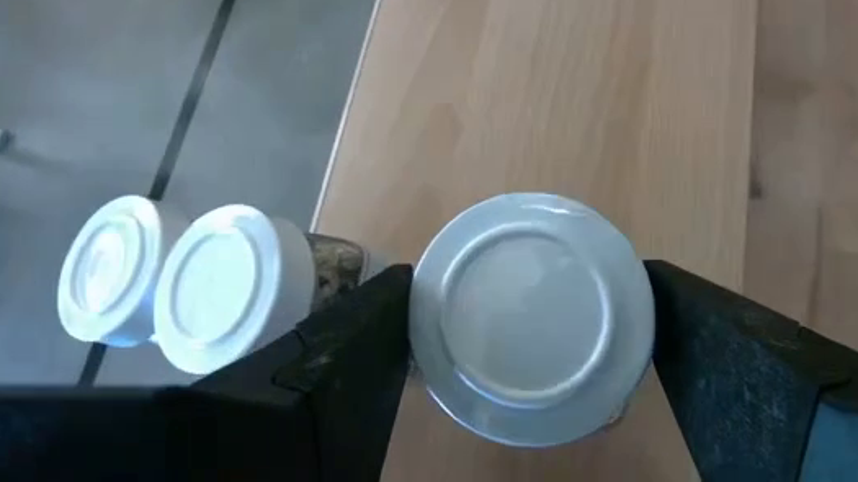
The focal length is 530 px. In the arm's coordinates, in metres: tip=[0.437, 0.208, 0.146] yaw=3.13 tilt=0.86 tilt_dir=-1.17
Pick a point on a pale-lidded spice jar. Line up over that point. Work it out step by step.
Pale-lidded spice jar: pixel (531, 314)
Where the gripper would land: (531, 284)
Error right in the image: about 0.005 m
Error up in the image: about -0.009 m
Image right, in the arm's axes = (cos(yaw), sin(yaw)) = (cos(3.13), sin(3.13)) = (-1.000, 0.012)
Image up, in the arm's axes = (-sin(yaw), cos(yaw)) = (-0.012, -1.000)
Move = error right * image right + error up * image up = 0.005 * (-1.000, 0.012) + (-0.009) * (-0.012, -1.000) = (-0.005, 0.009) m
Goal = tip + move = (0.437, 0.208) + (-0.005, 0.009) = (0.432, 0.217) m
Length of the move = sqrt((-0.005)^2 + 0.009^2) = 0.010 m
Lined up before the move (within 0.02 m)? 0.010 < 0.02, so yes
